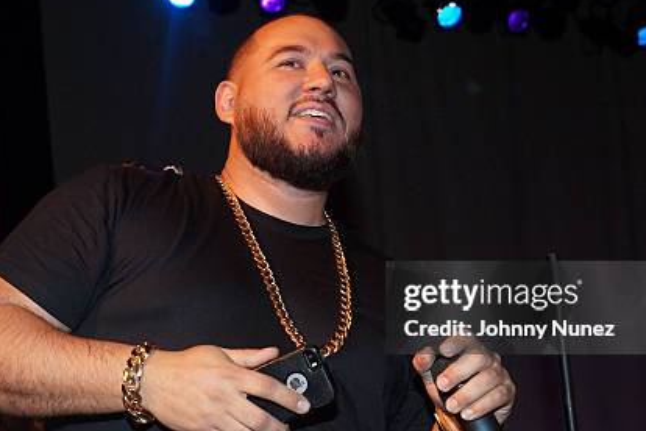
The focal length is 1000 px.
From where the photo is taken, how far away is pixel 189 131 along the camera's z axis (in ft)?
15.0

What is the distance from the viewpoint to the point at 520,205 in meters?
5.09

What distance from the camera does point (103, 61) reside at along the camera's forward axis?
453cm

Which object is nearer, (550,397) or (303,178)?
(303,178)

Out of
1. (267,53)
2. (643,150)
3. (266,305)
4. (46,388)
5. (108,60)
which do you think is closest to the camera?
(46,388)

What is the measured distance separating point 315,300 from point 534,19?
3529 millimetres

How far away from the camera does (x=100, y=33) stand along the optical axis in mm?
4548

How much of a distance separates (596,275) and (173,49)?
2.31 metres

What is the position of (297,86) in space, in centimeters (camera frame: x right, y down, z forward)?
(-5, -23, 181)

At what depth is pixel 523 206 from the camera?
510cm

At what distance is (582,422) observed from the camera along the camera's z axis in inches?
197

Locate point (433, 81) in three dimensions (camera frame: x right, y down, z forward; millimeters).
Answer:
(553, -671, 5056)

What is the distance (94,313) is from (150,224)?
17cm

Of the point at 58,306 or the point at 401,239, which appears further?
the point at 401,239

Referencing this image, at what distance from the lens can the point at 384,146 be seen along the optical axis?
4.95 m

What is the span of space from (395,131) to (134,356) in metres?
3.87

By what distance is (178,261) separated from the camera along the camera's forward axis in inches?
62.4

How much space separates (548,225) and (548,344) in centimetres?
66

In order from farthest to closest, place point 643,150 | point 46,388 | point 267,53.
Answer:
point 643,150 > point 267,53 > point 46,388

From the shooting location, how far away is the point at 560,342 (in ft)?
4.65

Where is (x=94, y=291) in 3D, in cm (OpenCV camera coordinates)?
(-35, 12, 154)

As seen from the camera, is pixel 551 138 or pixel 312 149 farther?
pixel 551 138

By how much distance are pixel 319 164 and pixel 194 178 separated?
0.24m
